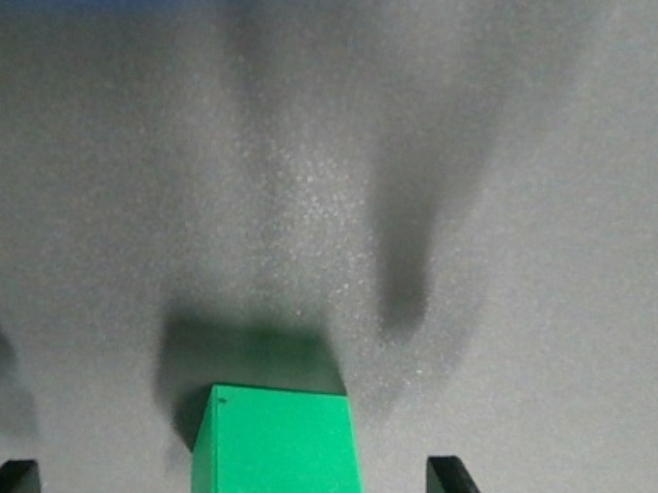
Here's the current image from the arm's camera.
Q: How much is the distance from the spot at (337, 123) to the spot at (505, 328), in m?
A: About 0.069 metres
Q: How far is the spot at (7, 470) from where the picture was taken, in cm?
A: About 13.8 centimetres
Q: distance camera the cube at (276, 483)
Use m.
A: About 0.138 metres
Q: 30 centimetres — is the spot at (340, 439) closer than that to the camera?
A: Yes
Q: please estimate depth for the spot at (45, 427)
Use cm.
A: About 15.9 centimetres
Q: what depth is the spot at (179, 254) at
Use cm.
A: About 12.5 centimetres
